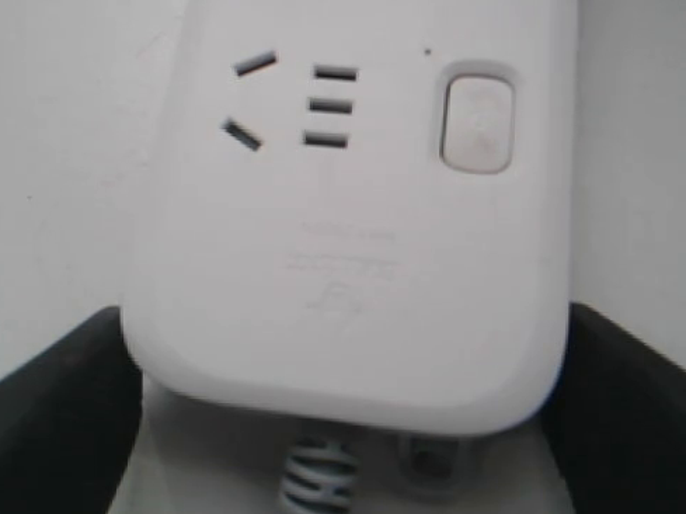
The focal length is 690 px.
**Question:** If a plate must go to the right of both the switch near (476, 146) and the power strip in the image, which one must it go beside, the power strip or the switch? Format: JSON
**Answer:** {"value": "the switch"}

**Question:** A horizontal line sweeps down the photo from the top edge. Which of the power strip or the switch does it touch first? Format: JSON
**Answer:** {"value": "the switch"}

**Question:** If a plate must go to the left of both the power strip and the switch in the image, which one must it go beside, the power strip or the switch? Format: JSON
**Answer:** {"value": "the power strip"}

